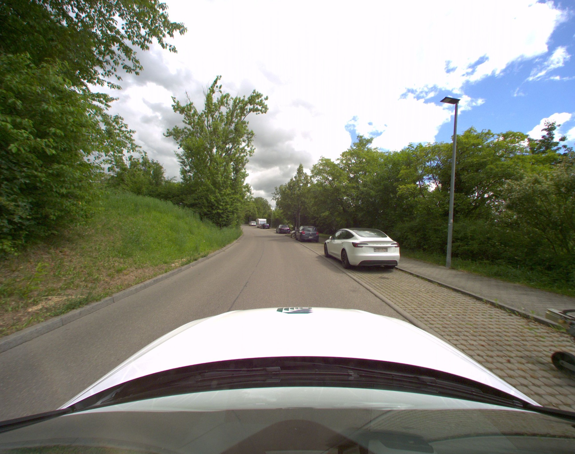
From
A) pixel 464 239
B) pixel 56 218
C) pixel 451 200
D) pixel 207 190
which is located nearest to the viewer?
pixel 56 218

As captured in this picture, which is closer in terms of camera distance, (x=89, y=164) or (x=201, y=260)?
(x=89, y=164)

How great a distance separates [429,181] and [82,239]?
1606cm

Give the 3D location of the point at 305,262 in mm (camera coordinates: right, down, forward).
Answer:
(574, 1539, 9107)

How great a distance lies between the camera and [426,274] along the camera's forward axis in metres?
6.51

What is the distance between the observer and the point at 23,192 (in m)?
3.91

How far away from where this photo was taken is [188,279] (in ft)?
20.7

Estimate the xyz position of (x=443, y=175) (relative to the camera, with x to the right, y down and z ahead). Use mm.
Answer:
(6881, -2219, 9717)

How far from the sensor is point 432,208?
11552 mm

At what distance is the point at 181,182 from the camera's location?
71.7 feet

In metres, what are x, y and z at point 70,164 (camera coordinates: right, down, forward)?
(-4.89, -1.33, 4.76)

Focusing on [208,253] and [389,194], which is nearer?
[208,253]

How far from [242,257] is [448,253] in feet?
30.8

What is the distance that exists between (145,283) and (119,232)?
13.1 ft

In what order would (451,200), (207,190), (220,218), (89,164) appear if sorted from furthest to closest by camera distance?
(207,190) > (220,218) > (451,200) > (89,164)

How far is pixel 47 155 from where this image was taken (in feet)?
13.8

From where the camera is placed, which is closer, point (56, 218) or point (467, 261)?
point (56, 218)

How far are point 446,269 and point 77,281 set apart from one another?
10.1m

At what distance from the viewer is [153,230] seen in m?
10.3

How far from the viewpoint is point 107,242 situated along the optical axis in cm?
698

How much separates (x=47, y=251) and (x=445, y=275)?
10307mm

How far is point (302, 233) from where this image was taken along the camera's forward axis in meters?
19.3

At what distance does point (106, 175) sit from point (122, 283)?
296 cm
